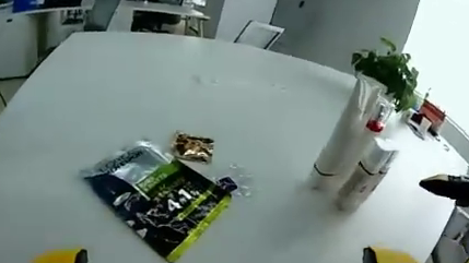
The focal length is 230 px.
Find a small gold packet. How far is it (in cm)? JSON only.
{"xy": [194, 146], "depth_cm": 35.2}
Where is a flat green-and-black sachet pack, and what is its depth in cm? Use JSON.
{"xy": [160, 203], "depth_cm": 25.1}
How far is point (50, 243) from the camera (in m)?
0.169
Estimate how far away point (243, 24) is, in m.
2.699
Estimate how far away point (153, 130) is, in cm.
36.2
